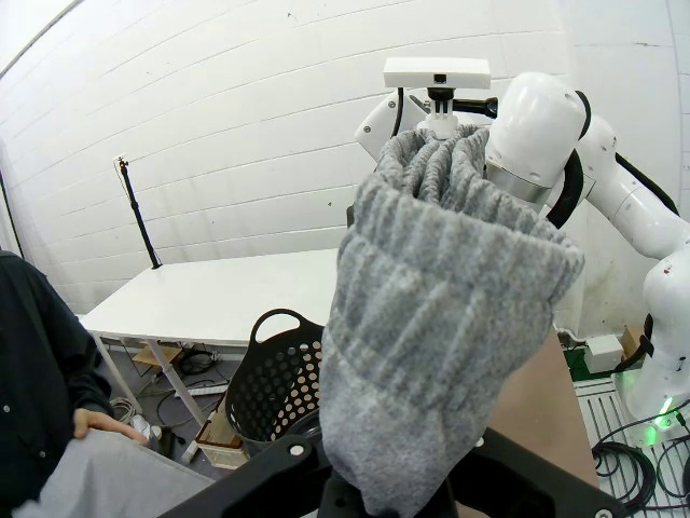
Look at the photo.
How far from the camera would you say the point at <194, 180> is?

1.844 meters

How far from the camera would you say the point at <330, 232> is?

1.810 meters

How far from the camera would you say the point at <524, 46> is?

1.311 meters

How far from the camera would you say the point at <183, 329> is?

1.149 meters

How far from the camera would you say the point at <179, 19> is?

1.500 meters

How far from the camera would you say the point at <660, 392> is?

0.576 meters

